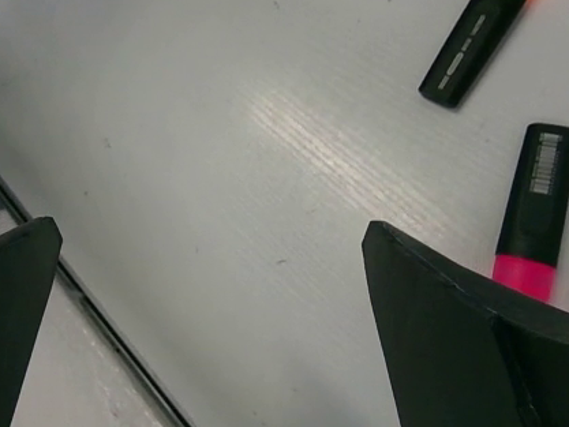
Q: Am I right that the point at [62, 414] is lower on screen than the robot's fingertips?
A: yes
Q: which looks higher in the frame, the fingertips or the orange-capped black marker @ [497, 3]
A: the orange-capped black marker @ [497, 3]
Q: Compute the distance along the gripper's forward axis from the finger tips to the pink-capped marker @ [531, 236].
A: 6.0 cm
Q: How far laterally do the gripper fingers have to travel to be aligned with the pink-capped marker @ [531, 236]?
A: right 15.4 cm
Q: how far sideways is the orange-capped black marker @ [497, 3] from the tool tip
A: right 15.4 cm
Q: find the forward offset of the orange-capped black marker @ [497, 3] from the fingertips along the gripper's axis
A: 17.9 cm
